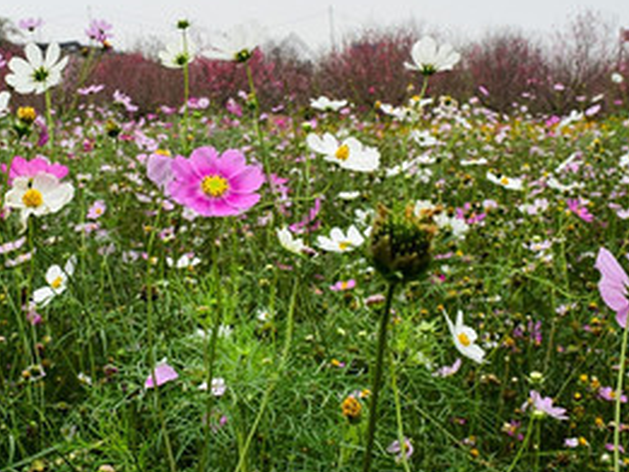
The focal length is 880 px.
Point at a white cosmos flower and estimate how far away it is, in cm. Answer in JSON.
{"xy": [345, 152], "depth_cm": 80.4}
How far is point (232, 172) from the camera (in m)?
0.501
